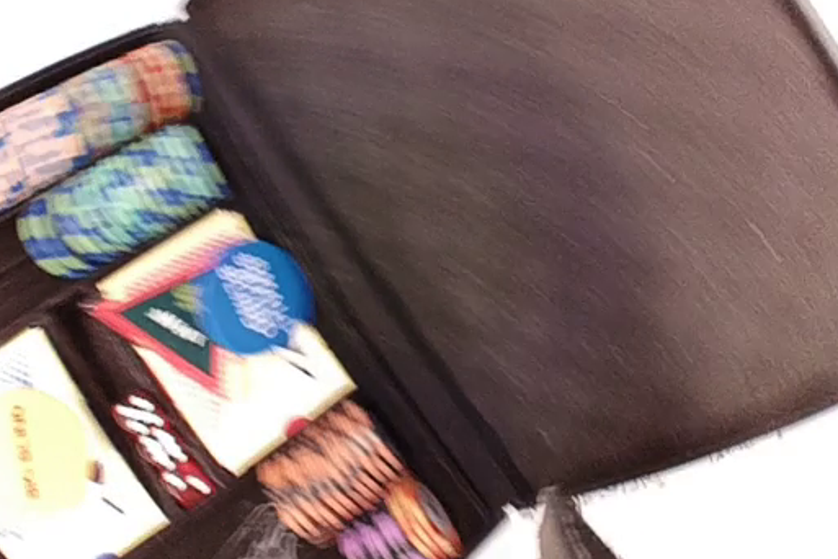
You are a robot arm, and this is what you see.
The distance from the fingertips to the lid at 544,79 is 14 cm.
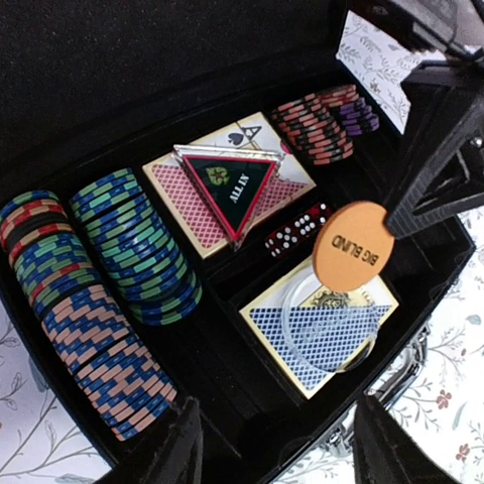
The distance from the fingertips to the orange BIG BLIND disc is 9 cm.
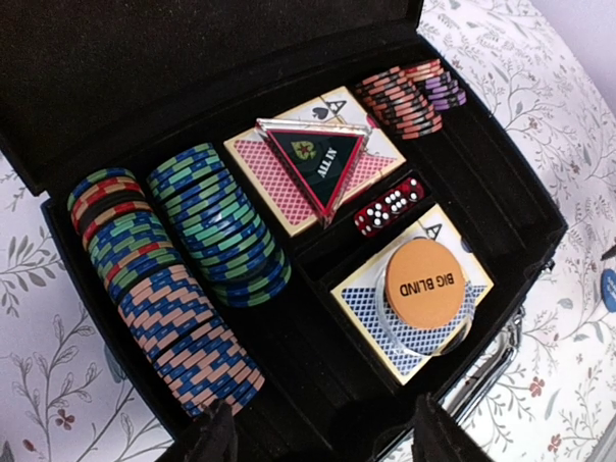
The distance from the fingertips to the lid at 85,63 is 17 cm.
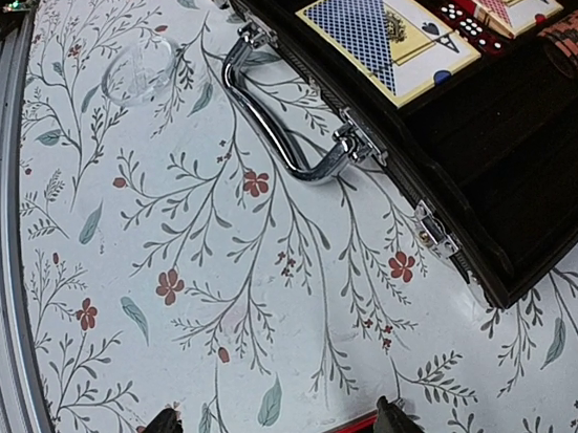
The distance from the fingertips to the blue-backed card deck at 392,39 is 19 cm.
